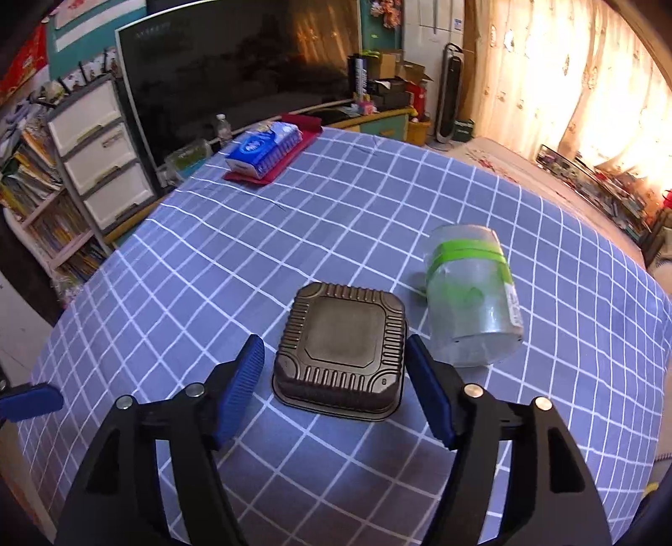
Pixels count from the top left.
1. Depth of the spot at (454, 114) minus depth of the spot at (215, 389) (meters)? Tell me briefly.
1.608 metres more distance.
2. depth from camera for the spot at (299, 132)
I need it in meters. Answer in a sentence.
I'd say 0.263 metres.
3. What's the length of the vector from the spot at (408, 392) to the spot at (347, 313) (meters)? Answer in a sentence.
They're about 0.055 metres apart.
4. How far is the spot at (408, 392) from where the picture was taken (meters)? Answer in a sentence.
It's about 0.123 metres away.
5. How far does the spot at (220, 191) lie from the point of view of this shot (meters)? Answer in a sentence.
That's 0.248 metres.
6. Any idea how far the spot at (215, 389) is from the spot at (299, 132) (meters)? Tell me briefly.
Approximately 0.276 metres.
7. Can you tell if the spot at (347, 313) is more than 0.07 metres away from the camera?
Yes.
